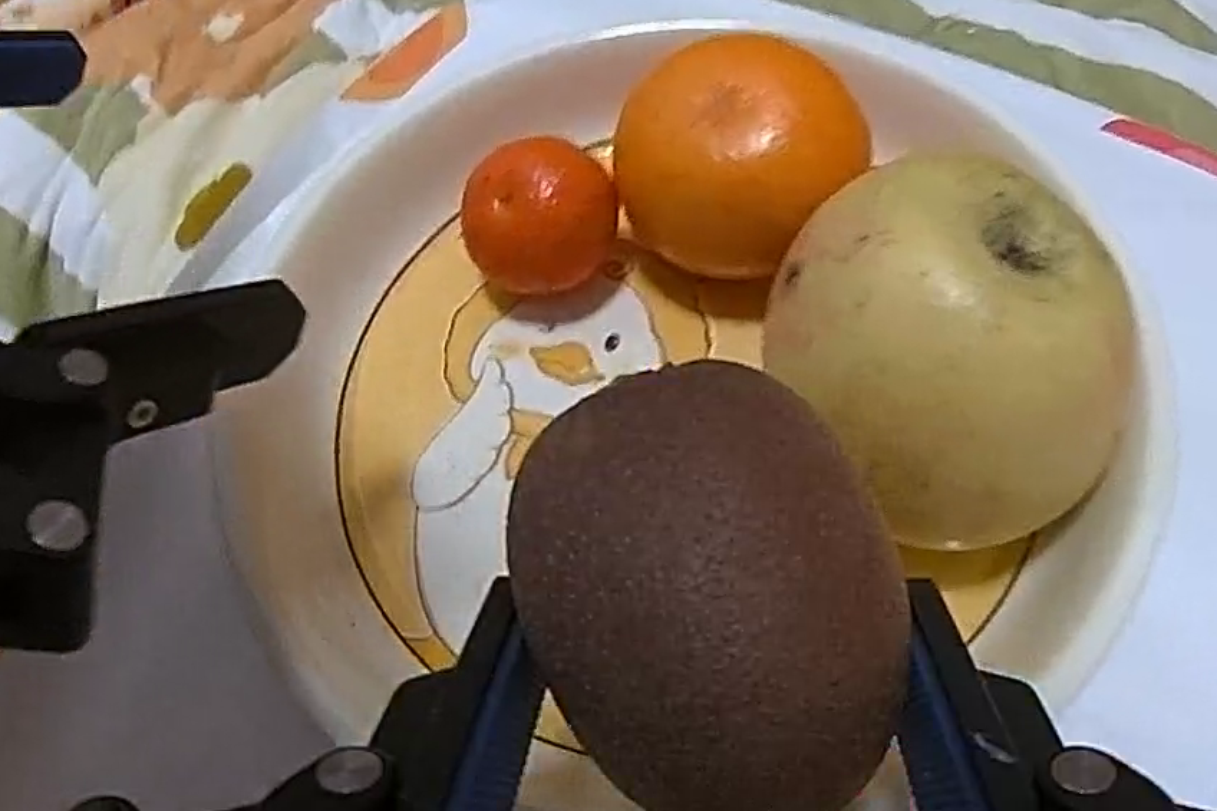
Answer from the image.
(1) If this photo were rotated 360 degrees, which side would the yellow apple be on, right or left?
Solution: right
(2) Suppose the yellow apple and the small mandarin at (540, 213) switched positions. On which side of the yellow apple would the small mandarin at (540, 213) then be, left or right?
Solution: right
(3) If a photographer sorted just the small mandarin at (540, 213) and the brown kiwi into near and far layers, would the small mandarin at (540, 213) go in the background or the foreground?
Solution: the background
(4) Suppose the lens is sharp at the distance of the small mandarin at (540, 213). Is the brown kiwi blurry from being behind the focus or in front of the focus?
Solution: in front of the focus
